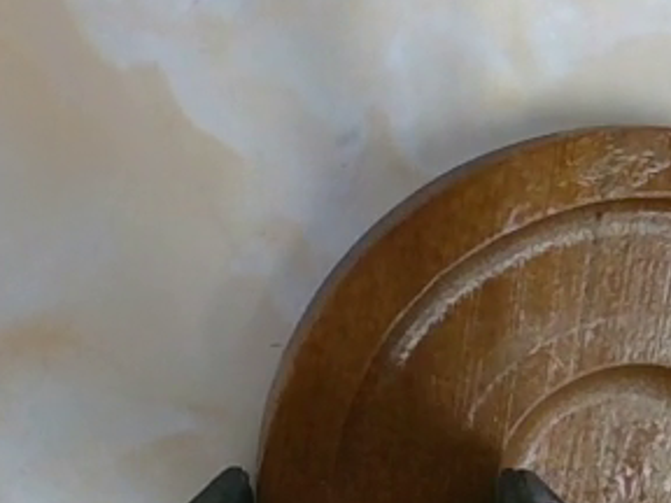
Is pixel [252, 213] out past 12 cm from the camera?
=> Yes.
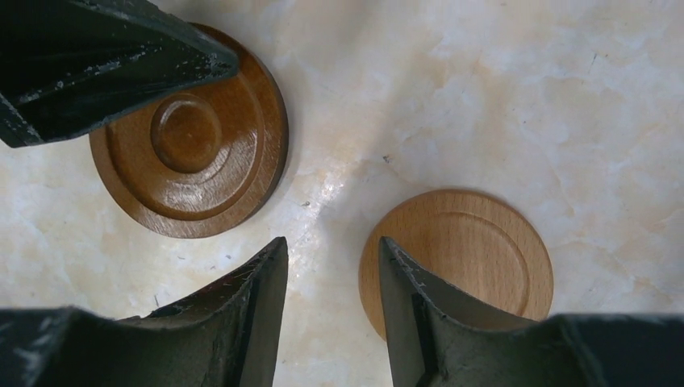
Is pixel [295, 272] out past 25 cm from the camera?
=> No.
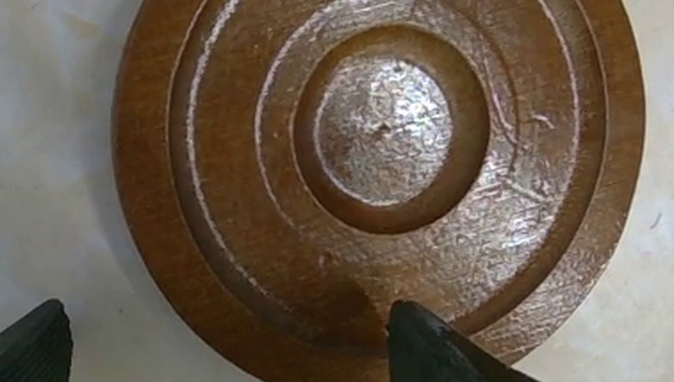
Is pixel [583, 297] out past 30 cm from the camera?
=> No.
